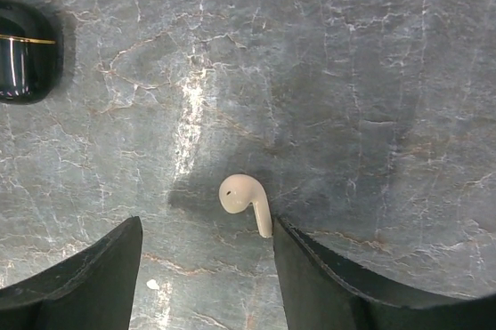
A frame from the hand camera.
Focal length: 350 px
**Question:** Which of the cream earbud at <240, 189> and the black charging case at <3, 52> has the smaller distance to the fingertips?
**Answer:** The cream earbud.

